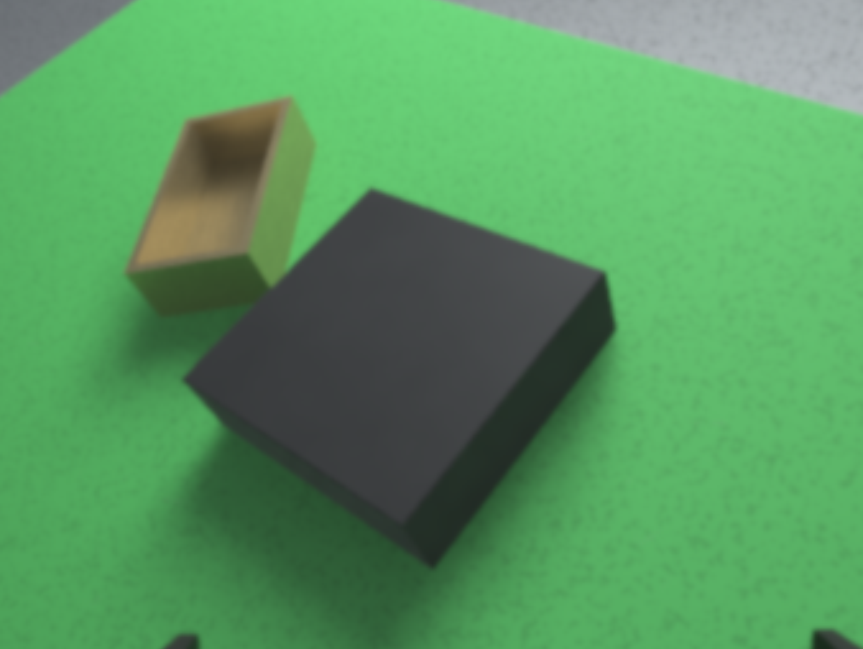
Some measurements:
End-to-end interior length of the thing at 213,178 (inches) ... 5.3 inches
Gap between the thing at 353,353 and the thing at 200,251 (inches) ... 1.5 inches
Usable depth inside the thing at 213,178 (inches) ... 1.4 inches
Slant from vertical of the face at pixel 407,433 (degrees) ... 90°
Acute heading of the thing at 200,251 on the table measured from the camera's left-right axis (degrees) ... 86°
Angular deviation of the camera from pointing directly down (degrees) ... 44°
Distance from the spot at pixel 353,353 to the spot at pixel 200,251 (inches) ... 7.9 inches
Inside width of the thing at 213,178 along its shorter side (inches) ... 2.8 inches
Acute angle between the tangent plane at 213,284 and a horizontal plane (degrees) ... 90°
